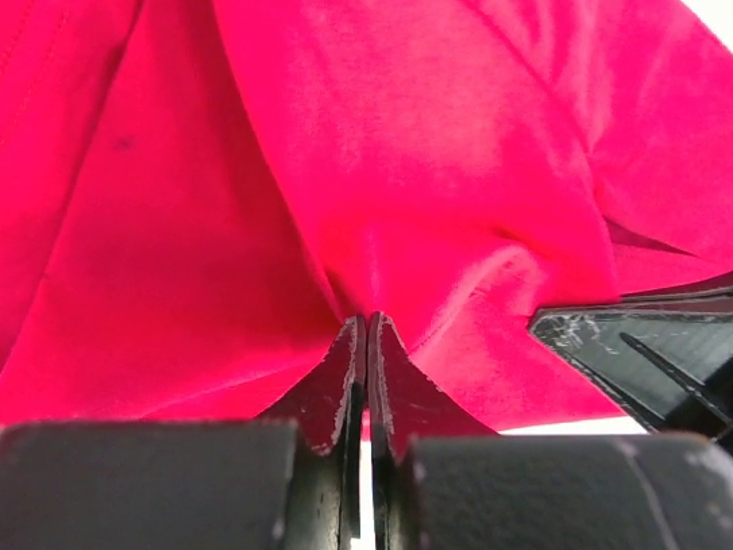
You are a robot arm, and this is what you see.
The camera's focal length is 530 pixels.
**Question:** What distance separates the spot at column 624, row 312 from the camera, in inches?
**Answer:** 8.1in.

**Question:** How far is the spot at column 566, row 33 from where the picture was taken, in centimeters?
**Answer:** 19.2cm.

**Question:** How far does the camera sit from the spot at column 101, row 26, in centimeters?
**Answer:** 12.9cm.

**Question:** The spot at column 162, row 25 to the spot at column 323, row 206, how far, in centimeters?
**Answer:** 6.6cm.

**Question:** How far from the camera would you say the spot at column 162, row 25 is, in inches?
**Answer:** 5.3in.

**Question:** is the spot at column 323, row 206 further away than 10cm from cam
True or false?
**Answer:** True.

